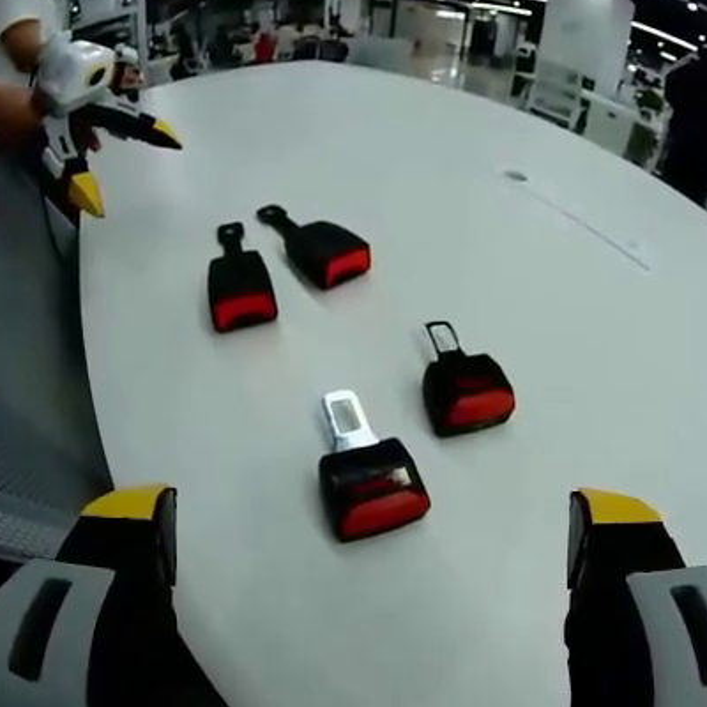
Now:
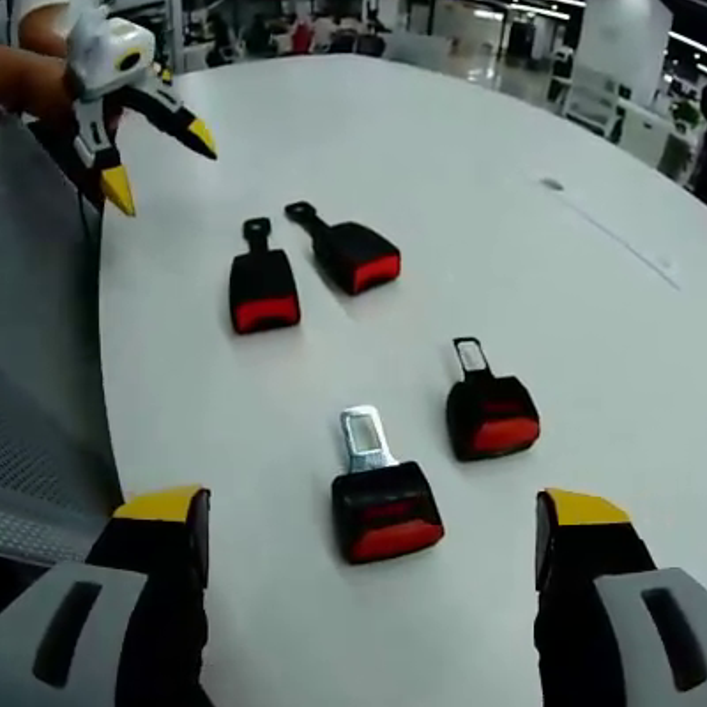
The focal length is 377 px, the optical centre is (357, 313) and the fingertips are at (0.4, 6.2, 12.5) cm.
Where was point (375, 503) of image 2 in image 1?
[361, 479]
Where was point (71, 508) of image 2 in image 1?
[57, 506]
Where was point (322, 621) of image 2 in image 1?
[318, 599]
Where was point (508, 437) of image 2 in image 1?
[484, 410]
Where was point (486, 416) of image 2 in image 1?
[462, 392]
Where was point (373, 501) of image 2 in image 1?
[359, 477]
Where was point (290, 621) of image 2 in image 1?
[287, 601]
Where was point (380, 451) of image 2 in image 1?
[362, 431]
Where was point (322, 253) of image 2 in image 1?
[294, 252]
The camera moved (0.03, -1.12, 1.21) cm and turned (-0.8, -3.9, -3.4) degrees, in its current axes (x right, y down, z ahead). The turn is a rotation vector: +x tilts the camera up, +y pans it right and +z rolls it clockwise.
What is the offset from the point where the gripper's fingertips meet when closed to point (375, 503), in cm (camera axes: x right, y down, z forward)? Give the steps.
In image 1: (361, 479)
Lens distortion: too large to triangulate
Depth by eye ≈ 17.0 cm
Right of the camera ≈ 0.9 cm
Down from the camera ≈ 9.4 cm
From the fingertips = (right, down, depth) − fingertips = (0.9, 9.4, 17.0) − (0.4, 6.2, 12.5) = (0.5, 3.2, 4.5) cm
Would the fingertips close on that exact spot? no
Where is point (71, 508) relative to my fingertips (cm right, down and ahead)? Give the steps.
In image 1: (57, 506)
Lens distortion: too large to triangulate
Depth by eye ≈ 14.8 cm
Right of the camera ≈ -16.5 cm
Down from the camera ≈ 11.2 cm
From the fingertips = (right, down, depth) − fingertips = (-16.5, 11.2, 14.8) − (0.4, 6.2, 12.5) = (-16.9, 5.0, 2.3) cm
Would the fingertips close on that exact spot? no
